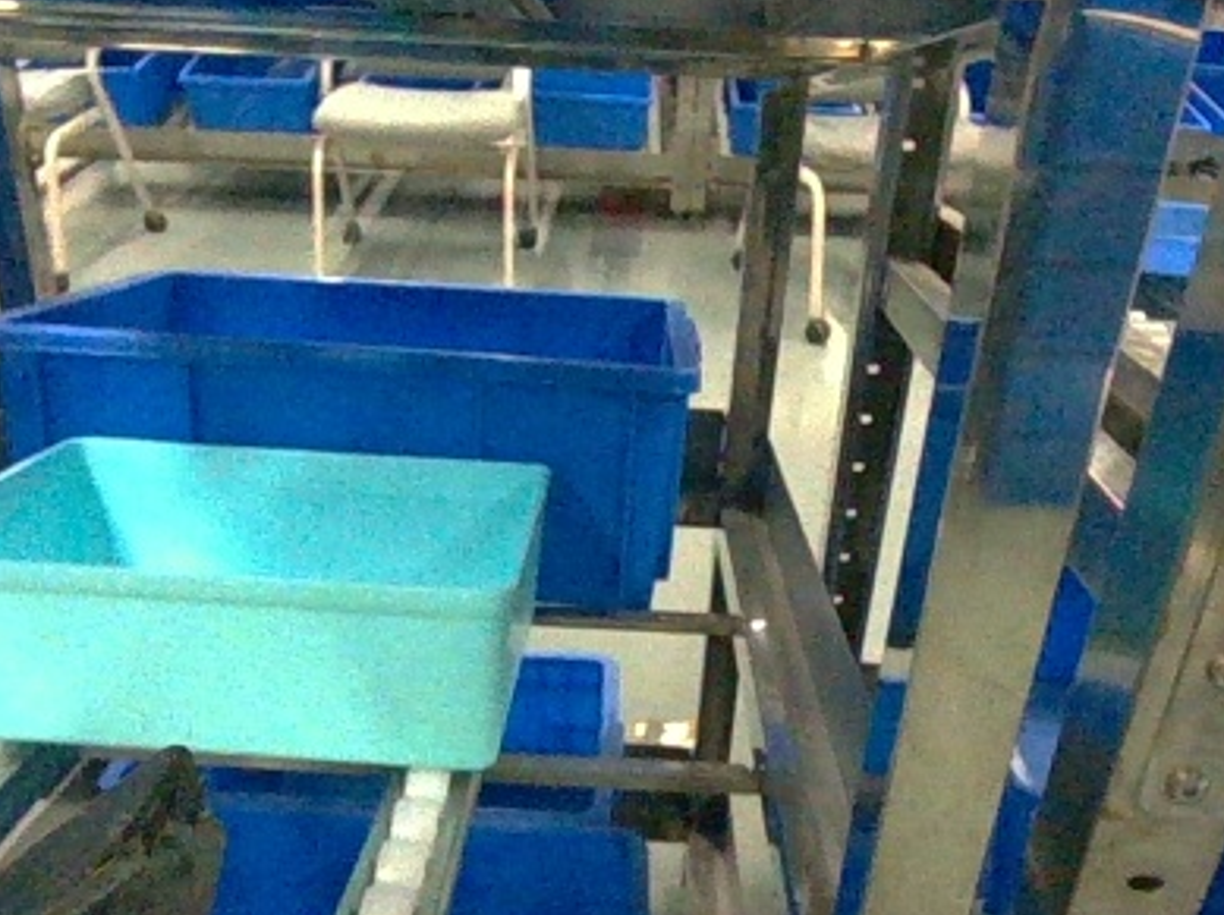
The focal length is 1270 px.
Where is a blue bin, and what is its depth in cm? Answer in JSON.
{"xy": [586, 419], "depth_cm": 84.6}
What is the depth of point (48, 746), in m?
0.69
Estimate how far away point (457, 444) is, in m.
0.86
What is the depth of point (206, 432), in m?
0.86
